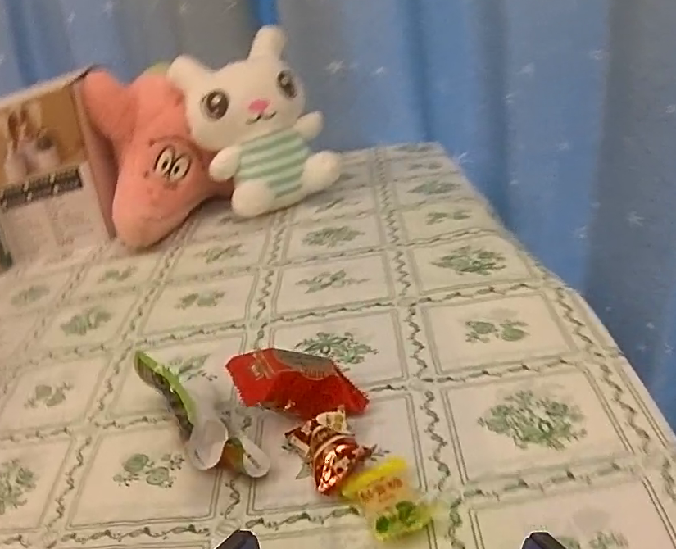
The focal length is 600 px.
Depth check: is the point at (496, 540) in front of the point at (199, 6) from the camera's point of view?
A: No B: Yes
B: Yes
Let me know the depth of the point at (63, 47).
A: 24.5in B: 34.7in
B: 34.7in
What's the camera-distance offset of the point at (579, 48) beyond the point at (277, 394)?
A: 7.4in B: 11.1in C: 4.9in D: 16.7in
D: 16.7in
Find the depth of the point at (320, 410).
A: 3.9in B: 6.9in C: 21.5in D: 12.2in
D: 12.2in
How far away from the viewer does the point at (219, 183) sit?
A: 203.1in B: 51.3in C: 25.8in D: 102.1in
C: 25.8in
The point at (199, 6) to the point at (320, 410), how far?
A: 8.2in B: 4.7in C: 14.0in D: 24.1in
D: 24.1in
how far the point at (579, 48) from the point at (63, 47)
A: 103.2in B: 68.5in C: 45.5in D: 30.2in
D: 30.2in
